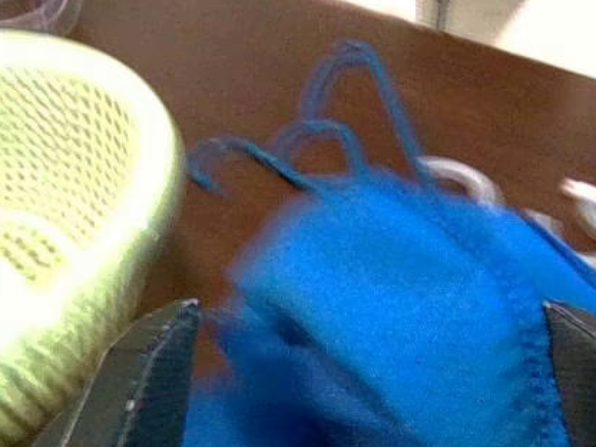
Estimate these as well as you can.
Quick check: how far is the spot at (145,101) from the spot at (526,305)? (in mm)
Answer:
Estimated: 273 mm.
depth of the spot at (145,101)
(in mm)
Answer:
336 mm.
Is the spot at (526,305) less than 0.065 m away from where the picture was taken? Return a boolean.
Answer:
false
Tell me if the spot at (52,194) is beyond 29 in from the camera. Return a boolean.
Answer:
false
